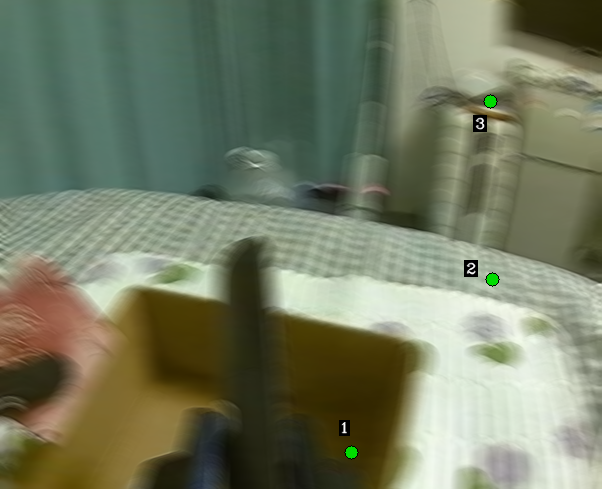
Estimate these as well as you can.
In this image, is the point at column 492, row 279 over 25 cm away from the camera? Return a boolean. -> true
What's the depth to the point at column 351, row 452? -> 33 cm
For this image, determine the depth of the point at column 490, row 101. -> 156 cm
